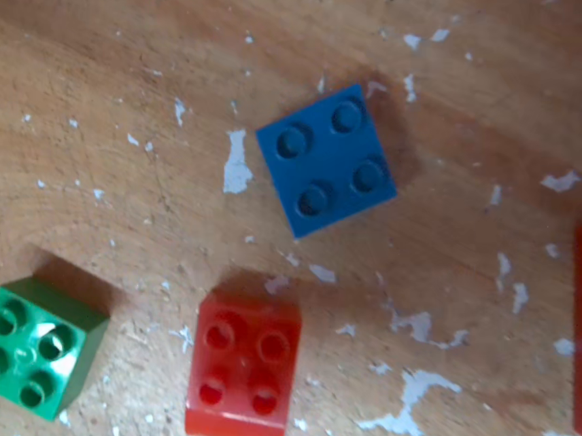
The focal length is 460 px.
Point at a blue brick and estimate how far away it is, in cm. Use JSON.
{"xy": [327, 159], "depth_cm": 13.1}
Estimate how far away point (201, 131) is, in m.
0.15
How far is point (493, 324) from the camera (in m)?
0.15
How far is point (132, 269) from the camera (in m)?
0.16
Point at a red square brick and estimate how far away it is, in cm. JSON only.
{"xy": [245, 367], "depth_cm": 14.0}
